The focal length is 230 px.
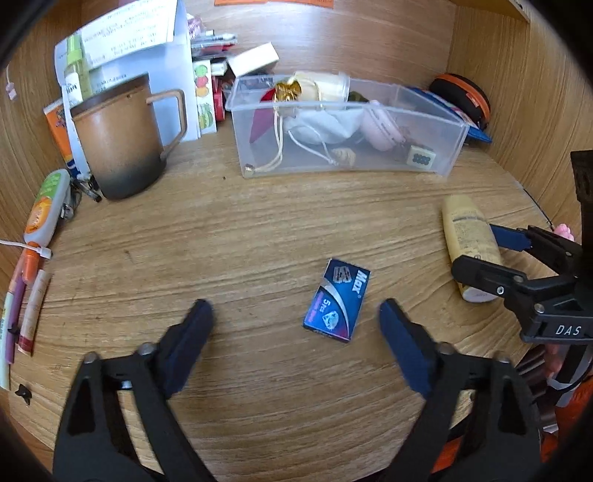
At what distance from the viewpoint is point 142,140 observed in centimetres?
16.3

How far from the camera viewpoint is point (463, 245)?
14.2 centimetres

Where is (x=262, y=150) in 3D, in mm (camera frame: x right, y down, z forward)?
(-30, -79, 189)

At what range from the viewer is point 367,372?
10.3 centimetres

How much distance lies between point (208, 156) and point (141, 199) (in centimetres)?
9.3

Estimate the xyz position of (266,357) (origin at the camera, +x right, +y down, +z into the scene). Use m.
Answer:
(-0.016, 0.062, 0.108)

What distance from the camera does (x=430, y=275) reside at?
145mm

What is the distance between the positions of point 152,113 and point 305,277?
210 mm

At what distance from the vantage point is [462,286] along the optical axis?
127 mm

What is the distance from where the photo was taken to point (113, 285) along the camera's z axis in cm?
12.5

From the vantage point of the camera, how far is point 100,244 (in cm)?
14.8

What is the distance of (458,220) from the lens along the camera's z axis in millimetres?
158

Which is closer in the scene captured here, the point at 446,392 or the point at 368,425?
the point at 446,392

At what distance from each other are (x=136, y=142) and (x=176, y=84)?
12.2cm

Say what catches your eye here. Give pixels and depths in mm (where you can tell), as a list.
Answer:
- tube (45, 211)
- brown mug (119, 141): 143 mm
- bottle (471, 230): 145 mm

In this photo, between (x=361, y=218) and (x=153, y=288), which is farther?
(x=361, y=218)

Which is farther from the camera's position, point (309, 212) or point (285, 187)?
point (285, 187)
